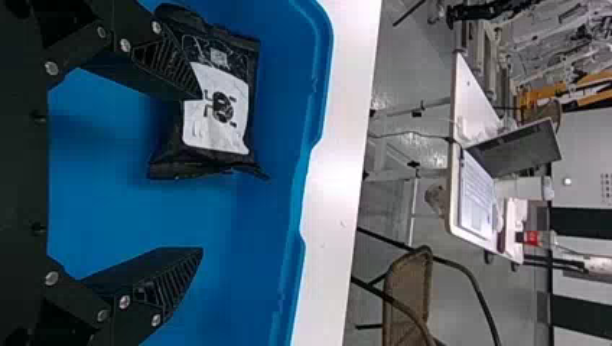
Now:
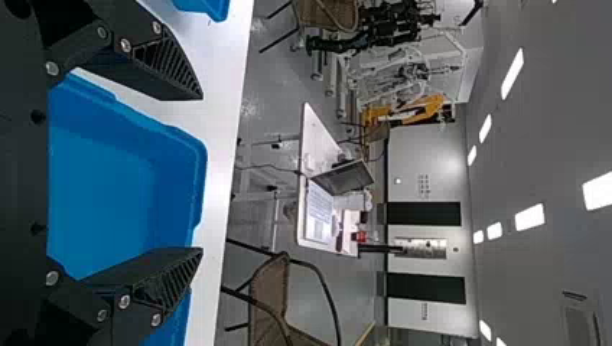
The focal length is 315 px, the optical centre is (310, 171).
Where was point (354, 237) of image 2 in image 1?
[520, 237]
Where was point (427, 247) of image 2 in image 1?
out of view
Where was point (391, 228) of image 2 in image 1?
[558, 240]
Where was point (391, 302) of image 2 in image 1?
[558, 333]
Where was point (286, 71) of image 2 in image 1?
[423, 47]
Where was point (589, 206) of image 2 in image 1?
out of view
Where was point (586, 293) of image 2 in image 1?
out of view
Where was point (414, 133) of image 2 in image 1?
[597, 117]
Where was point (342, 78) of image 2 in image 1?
[492, 54]
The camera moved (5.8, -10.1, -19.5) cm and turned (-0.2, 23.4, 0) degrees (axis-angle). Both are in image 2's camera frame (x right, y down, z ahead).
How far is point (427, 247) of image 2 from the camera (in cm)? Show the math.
In image 1: out of view, so can't triangulate
Depth by eye ≈ 802.7 cm
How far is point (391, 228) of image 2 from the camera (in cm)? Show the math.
In image 1: (558, 240)
Lens distortion: small
Without the rotation = (558, 240) rotated by (0.2, -23.4, 0) degrees = (393, 226)
Disparity in x = 393 - 391 = 2 px, too small to triangulate
Depth by eye ≈ 829.9 cm
